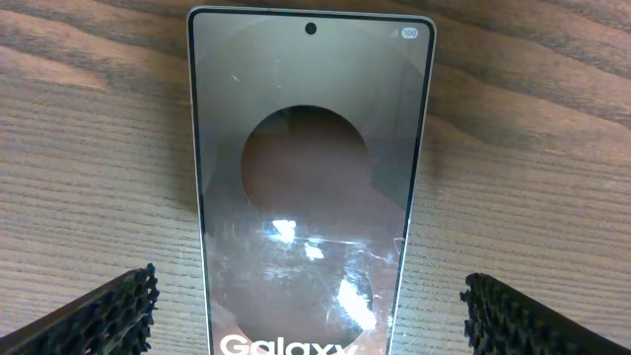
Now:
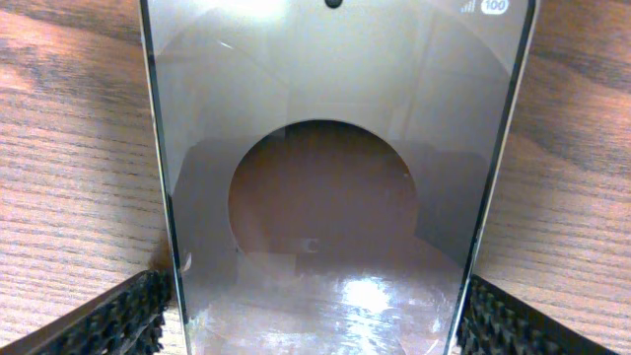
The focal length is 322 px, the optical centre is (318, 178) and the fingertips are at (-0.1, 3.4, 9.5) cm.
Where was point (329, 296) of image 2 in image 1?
[312, 235]
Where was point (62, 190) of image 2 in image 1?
[117, 161]
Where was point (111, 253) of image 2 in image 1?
[149, 210]
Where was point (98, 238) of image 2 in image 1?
[140, 198]
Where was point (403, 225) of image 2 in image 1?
[363, 181]
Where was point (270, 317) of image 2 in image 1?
[269, 254]
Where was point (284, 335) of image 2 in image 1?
[279, 269]
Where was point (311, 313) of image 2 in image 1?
[299, 249]
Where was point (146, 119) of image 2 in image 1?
[184, 109]
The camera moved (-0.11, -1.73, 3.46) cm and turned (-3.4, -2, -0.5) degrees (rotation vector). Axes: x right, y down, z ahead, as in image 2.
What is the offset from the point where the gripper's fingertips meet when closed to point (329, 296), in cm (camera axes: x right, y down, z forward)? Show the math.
Same point in image 1: (312, 235)
Lens distortion: small
With the camera's turn undone = (312, 235) rotated by (3.4, 2, 0.5) degrees = (323, 215)
Disparity in y = 215 - 296 = -81 px
Pixels from centre = 215 - 178 = 37 px
Depth = (focal length * move down - pixels from centre * move ahead) / disparity = (322 * (-1.73) - 37 * 3.46) / (-81) = (-557.06 - 128.02) / (-81) = -685.08 / (-81) = 8.5 cm
Right of the camera = (x - centre x) * depth / focal length = (329 - 318) * 8.5 / 322 = 0.3 cm
Down from the camera = (y - centre y) * depth / focal length = (296 - 178) * 8.5 / 322 = 3.1 cm
From the fingertips = (right, down, depth) - fingertips = (0.3, 3.1, 8.5) - (-0.1, 3.4, 9.5) = (0.4, -0.3, -1.0) cm
Would the fingertips close on that exact spot? yes
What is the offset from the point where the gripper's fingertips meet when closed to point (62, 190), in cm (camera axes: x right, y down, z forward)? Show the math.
Same point in image 1: (117, 161)
Lens distortion: small
With the camera's turn undone = (117, 161) rotated by (3.4, 2, 0.5) degrees = (132, 141)
Disparity in x = 132 - 62 = 70 px
Pixels from centre = 132 - 318 = -186 px
Depth = (focal length * move right - pixels from centre * move ahead) / disparity = (322 * (-0.11) - (-186) * 3.46) / 70 = (-35.42 - (-643.56)) / 70 = 608.14 / 70 = 8.7 cm
Right of the camera = (x - centre x) * depth / focal length = (62 - 318) * 8.7 / 322 = -6.9 cm
Down from the camera = (y - centre y) * depth / focal length = (190 - 178) * 8.7 / 322 = 0.3 cm
From the fingertips = (right, down, depth) - fingertips = (-6.9, 0.3, 8.7) - (-0.1, 3.4, 9.5) = (-6.8, -3.1, -0.8) cm
Would the fingertips close on that exact spot? no
